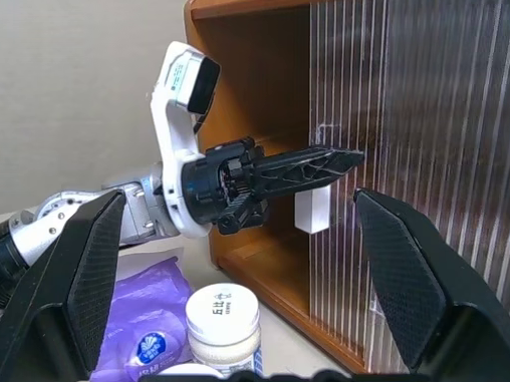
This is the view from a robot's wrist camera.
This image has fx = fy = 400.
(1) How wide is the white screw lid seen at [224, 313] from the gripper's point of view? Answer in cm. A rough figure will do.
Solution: Around 5 centimeters, I'd say.
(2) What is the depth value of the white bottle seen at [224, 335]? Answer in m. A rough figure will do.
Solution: About 0.26 meters from the camera.
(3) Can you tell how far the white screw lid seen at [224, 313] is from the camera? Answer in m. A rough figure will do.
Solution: Estimated at 0.27 meters.
